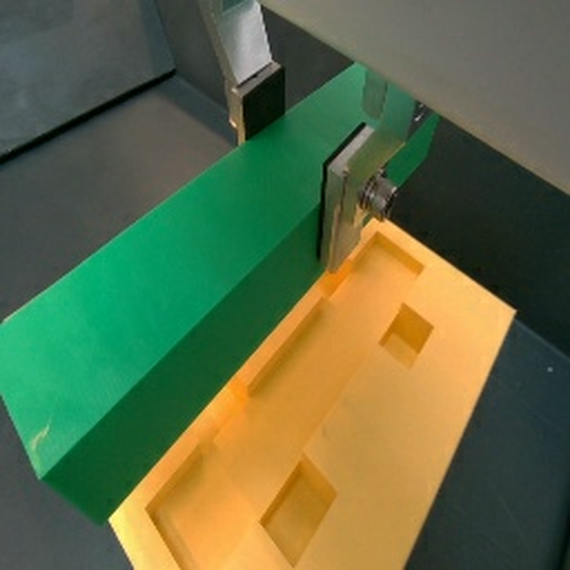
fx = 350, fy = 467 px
In camera coordinates, the bar located at column 179, row 277 has a depth of ten centimetres.
In camera coordinates, pixel column 448, row 168 has a depth of twenty-nine centimetres.
In camera coordinates, pixel column 497, row 410 has a depth of twenty-five centimetres.
In camera coordinates, pixel column 337, row 379 has a depth of twenty-one centimetres.
In camera coordinates, pixel column 370, row 152 has a depth of eleven centimetres.
